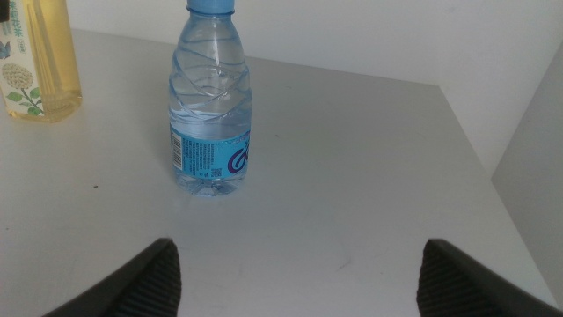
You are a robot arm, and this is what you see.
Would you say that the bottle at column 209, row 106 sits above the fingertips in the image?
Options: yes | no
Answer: yes
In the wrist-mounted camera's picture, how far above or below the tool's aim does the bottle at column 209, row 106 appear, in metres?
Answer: 0.007 m up.
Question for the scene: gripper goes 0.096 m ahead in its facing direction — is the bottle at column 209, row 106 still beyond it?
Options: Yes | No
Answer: Yes
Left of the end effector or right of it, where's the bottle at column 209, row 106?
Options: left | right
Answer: left
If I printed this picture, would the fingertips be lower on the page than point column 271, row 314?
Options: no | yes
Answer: no
